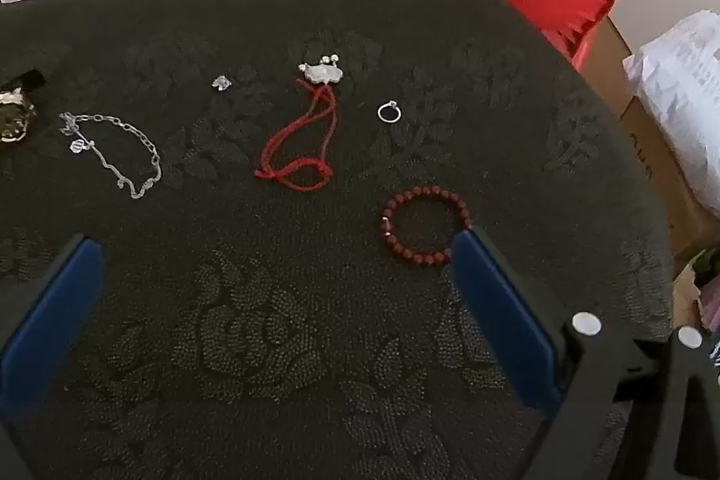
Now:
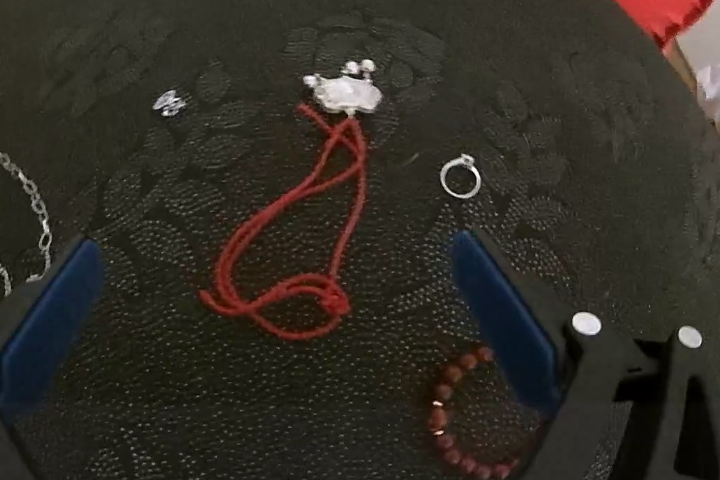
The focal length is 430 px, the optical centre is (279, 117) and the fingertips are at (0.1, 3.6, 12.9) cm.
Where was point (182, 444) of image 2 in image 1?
[252, 254]
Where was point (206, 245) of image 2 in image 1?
[254, 152]
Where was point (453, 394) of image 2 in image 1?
[392, 214]
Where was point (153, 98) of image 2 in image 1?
[211, 81]
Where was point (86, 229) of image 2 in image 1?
[183, 152]
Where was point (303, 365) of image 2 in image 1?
[312, 205]
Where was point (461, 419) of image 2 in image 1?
[399, 230]
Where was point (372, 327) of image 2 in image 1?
[346, 185]
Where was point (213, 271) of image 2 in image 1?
[259, 162]
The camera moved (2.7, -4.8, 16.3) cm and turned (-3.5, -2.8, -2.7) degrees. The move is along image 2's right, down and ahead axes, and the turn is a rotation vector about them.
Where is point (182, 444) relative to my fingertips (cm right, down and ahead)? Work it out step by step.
Same point in image 1: (252, 254)
Lens distortion: too large to triangulate
Depth ≈ 12.1 cm
Right of the camera ≈ -3.6 cm
Down from the camera ≈ 12.1 cm
From the fingertips = (right, down, depth) - fingertips = (-3.6, 12.1, 12.1) - (0.1, 3.6, 12.9) = (-3.7, 8.5, -0.8) cm
Between the fingers? no
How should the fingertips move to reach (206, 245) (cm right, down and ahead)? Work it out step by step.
Same point in image 1: (254, 152)
Lens distortion: small
Without the rotation = (254, 152) rotated by (3.5, 2.8, 2.7) degrees = (274, 125)
Shift in y = 125 - 245 = -120 px
Pixels from centre = 125 - 117 = 8 px
Depth = (focal length * move down - pixels from centre * move ahead) / shift = (430 * (-4.8) - 8 * 16.3) / (-120) = (-2064 - 130.4) / (-120) = -2194.4 / (-120) = 18.3 cm
Right of the camera ≈ -3.3 cm
Down from the camera ≈ 5.7 cm
From the fingertips = (right, down, depth) - fingertips = (-3.3, 5.7, 18.3) - (0.1, 3.6, 12.9) = (-3.4, 2.1, 5.4) cm
Between the fingers? no
